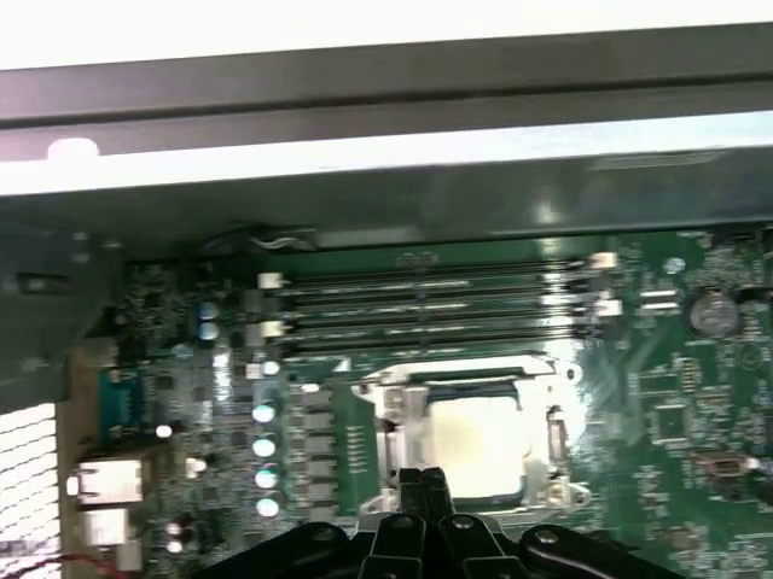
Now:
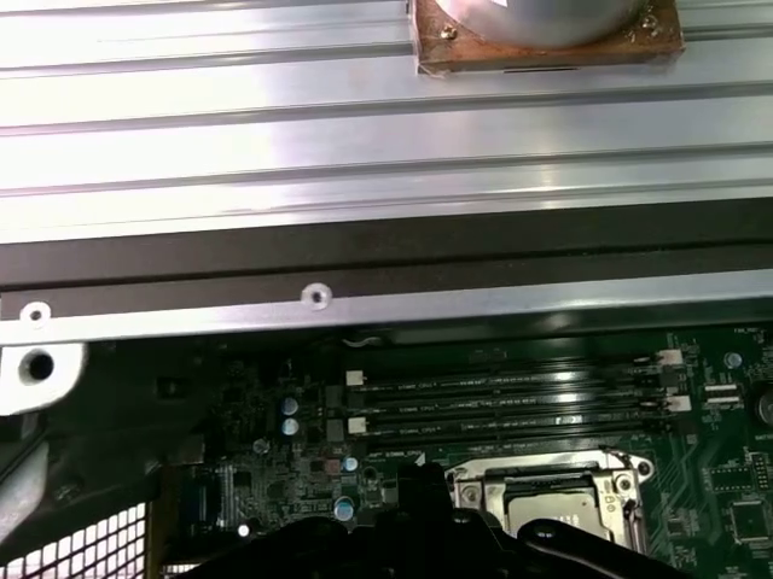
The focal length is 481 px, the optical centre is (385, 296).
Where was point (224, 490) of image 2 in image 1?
[146, 393]
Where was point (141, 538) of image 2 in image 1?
[51, 437]
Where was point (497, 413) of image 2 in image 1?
[422, 317]
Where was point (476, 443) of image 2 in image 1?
[400, 348]
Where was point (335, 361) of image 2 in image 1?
[254, 264]
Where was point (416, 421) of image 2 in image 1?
[338, 326]
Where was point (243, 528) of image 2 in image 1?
[163, 429]
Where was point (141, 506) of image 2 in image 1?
[49, 406]
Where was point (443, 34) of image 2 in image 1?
out of view
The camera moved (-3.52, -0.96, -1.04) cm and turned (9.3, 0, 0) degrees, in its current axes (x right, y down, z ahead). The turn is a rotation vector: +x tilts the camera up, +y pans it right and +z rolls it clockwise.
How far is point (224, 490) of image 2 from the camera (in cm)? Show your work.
Match in image 1: (146, 393)
Lens distortion: small
With the camera's turn undone = (146, 393) rotated by (-9.3, 0, 0) degrees = (135, 478)
Parallax in x = 135 − 224 = -89 px
Pixels from centre = 135 − 385 = -250 px
Depth = (focal length × move right − pixels from centre × move ahead) ÷ parallax = (481 × (-3.52) − (-250) × (-1.04)) ÷ (-89) = (-1693.12 − 260) ÷ (-89) = -1953.12 ÷ (-89) = 21.9 cm
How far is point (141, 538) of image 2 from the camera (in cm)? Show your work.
Match in image 1: (51, 437)
Lens distortion: small
With the camera's turn undone = (51, 437) rotated by (-9.3, 0, 0) degrees = (29, 527)
Parallax in x = 29 − 141 = -112 px
Pixels from centre = 29 − 385 = -356 px
Depth = (focal length × move right − pixels from centre × move ahead) ÷ parallax = (481 × (-3.52) − (-356) × (-1.04)) ÷ (-112) = (-1693.12 − 370.24) ÷ (-112) = -2063.36 ÷ (-112) = 18.4 cm
